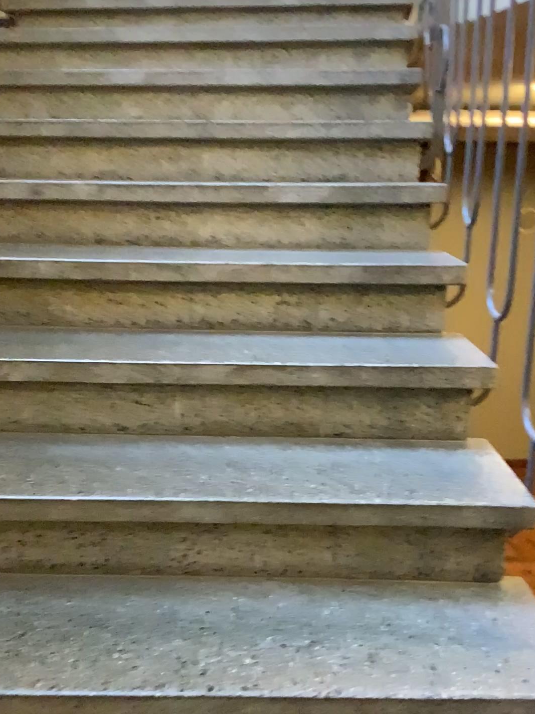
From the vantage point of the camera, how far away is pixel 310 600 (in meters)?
1.35

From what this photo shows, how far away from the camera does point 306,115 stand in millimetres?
2541

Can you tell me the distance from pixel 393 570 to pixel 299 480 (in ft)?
0.76

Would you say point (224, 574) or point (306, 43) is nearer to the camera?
point (224, 574)

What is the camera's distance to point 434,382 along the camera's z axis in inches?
63.3

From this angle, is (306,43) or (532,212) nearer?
(532,212)

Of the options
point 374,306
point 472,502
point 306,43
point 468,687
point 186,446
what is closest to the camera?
point 468,687

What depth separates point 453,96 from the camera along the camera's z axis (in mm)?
2053

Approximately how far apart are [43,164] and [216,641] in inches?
64.7

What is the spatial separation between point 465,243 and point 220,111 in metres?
1.07

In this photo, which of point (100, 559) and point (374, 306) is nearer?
point (100, 559)

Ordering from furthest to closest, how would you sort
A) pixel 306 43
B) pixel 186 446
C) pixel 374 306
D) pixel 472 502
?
pixel 306 43
pixel 374 306
pixel 186 446
pixel 472 502

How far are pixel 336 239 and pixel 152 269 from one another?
19.3 inches

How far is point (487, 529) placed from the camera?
1363 millimetres

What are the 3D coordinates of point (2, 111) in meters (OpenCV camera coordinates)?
(-0.84, -0.78, 2.57)

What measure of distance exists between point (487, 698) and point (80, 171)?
1817 mm

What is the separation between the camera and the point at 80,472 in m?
1.44

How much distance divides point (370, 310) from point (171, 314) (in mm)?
467

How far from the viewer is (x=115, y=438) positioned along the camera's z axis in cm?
163

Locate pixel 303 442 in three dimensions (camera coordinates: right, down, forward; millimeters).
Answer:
(73, 176, 1635)

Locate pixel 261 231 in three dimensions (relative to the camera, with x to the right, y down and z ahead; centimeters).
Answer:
(-2, -34, 216)

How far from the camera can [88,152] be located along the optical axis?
2418 mm

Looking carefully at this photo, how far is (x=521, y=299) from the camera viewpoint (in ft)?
4.74
